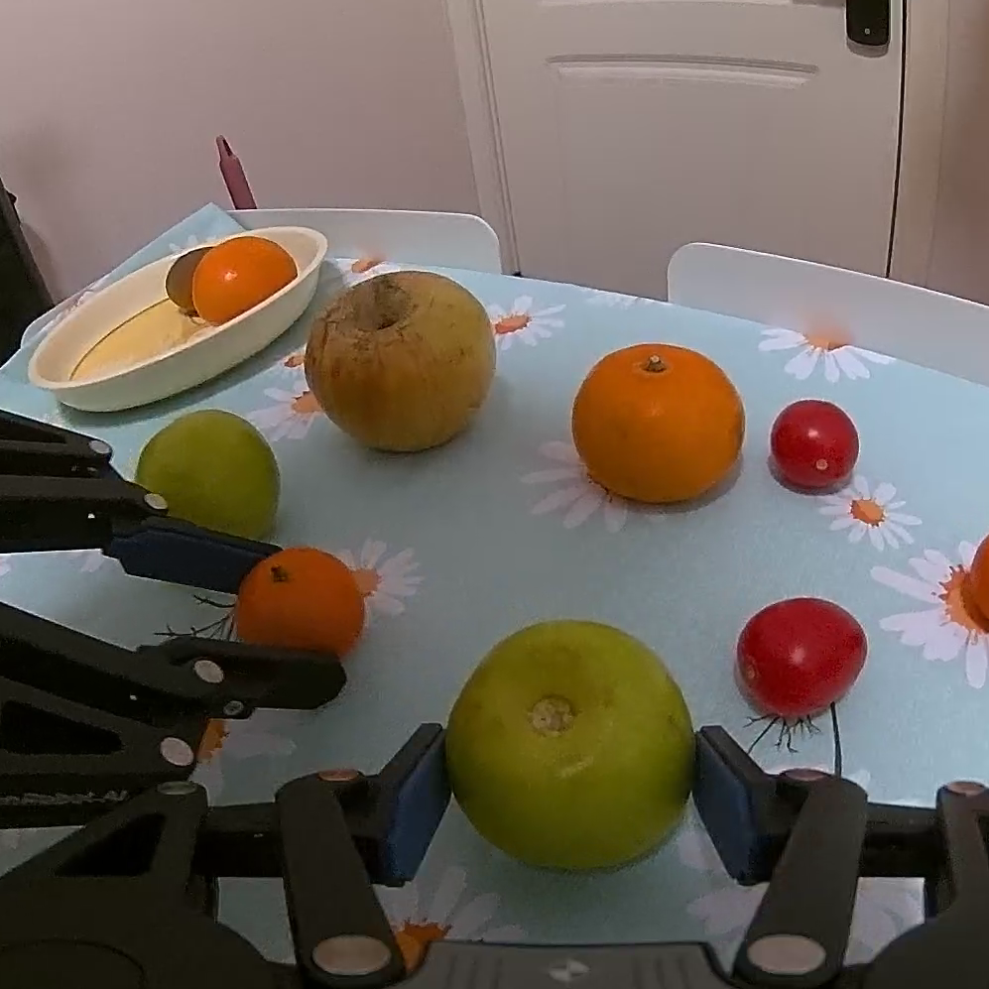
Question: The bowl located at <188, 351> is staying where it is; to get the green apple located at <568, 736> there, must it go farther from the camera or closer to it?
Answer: farther

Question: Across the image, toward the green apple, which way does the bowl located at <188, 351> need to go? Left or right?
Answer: right

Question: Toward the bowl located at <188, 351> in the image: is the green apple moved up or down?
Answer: up

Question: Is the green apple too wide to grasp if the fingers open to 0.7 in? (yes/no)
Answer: yes

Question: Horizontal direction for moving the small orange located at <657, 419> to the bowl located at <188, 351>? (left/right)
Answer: left

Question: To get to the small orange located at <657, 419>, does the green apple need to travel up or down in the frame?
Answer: up

